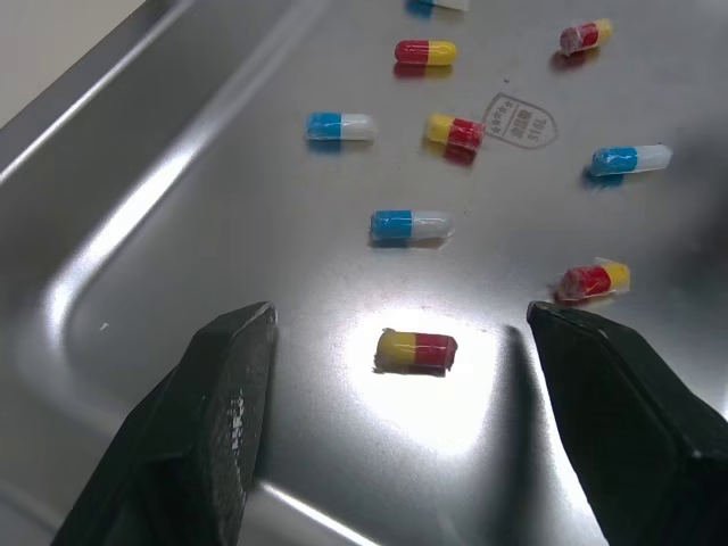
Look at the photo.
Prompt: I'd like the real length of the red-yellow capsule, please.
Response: I'd guess 1.8 cm.

